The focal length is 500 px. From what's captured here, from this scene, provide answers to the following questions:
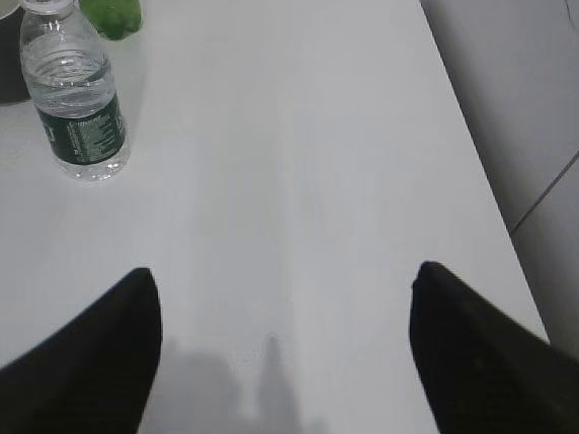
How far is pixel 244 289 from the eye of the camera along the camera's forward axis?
36.2 centimetres

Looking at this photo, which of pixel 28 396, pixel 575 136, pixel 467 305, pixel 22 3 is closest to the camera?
pixel 28 396

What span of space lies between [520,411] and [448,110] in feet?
1.533

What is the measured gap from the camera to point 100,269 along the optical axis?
0.358 metres

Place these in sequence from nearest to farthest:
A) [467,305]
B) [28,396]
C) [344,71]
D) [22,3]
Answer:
1. [28,396]
2. [467,305]
3. [22,3]
4. [344,71]

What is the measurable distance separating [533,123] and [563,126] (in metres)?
0.038

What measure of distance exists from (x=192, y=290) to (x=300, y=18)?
1.166 ft

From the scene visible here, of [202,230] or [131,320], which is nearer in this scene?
[131,320]

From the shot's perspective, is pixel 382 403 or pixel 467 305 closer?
pixel 467 305

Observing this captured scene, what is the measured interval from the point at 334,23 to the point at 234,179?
258 mm

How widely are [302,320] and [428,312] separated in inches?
9.88

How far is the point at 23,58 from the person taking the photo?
1.017ft

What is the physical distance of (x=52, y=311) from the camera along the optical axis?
1.108 ft

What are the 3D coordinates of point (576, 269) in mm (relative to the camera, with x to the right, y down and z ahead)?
(224, 41, 390)

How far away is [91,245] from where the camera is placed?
36.8 cm

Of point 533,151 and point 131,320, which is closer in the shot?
point 131,320

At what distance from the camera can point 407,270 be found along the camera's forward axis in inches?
15.24

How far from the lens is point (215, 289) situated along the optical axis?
1.179ft

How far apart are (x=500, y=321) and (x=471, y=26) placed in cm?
53.2

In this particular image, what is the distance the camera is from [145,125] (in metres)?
0.442

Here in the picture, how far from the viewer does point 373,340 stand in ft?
1.153

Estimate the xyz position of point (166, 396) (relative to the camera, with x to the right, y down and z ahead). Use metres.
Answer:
(-0.076, 0.111, 0.315)

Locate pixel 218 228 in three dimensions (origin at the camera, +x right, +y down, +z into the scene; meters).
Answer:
(-0.056, 0.009, 0.390)
